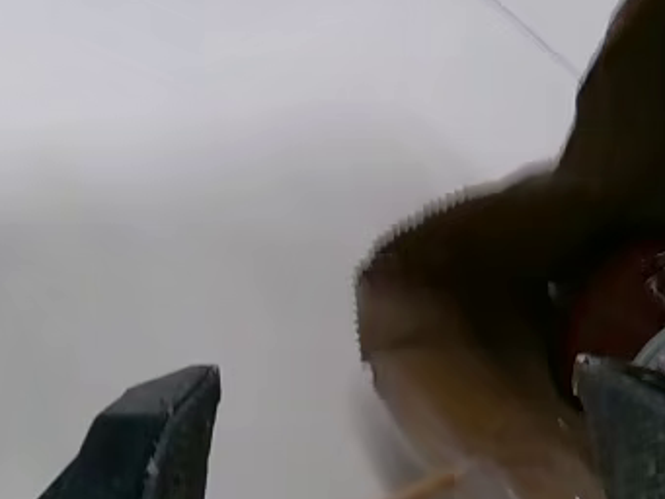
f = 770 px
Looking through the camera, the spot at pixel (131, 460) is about 0.07 m away.
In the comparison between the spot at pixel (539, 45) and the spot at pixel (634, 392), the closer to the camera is the spot at pixel (634, 392).
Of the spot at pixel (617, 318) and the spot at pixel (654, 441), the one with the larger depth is the spot at pixel (617, 318).
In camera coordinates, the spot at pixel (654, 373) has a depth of 0.09 m.
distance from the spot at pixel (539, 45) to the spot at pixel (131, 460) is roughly 0.40 m
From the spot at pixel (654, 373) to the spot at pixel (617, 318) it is 0.14 m.
